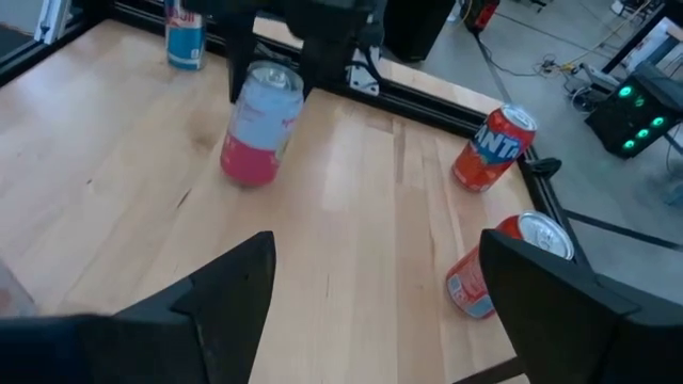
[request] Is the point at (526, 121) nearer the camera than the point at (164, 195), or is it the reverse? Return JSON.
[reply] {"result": "point at (164, 195)"}
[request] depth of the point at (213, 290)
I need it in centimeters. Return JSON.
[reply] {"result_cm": 6.9}
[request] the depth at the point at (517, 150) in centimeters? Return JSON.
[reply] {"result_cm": 45.0}
